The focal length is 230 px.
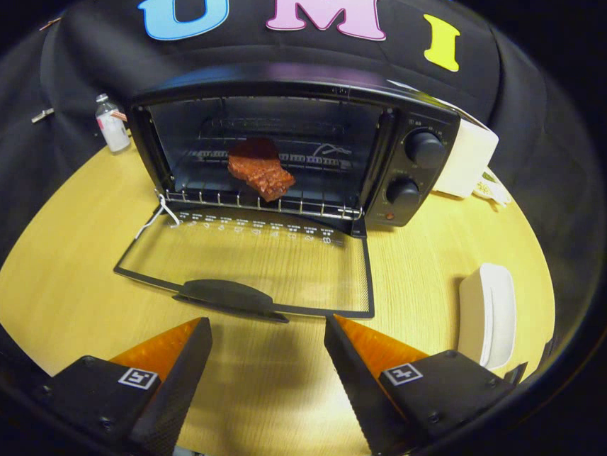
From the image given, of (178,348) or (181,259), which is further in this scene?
(181,259)

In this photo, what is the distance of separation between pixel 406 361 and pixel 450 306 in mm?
209

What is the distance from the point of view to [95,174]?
0.372m

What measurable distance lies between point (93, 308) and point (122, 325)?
6.1cm

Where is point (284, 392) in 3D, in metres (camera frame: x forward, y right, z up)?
(0.168, -0.009, -0.181)

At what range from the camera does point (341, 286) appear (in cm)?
25.2

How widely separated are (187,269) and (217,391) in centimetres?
16.5

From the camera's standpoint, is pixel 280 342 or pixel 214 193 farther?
pixel 214 193

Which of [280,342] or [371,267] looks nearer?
[280,342]

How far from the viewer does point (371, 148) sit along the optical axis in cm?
19.8

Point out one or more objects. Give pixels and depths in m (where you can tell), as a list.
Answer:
- dark handle (227, 296): 0.222 m
- white box (467, 159)
- steak-like slab (261, 168)
- small bottle (112, 124): 0.340 m
- toaster oven (293, 152)
- wire rack (258, 205)

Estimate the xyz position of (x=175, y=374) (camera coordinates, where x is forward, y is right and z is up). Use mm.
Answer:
(71, -53, -76)

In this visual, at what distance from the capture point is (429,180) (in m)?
0.208

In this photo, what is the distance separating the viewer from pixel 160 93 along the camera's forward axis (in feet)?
0.481

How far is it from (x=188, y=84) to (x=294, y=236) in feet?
0.752

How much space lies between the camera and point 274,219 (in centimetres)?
30.7

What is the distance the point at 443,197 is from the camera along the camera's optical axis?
1.228 feet

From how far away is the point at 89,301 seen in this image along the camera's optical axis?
7.64 inches
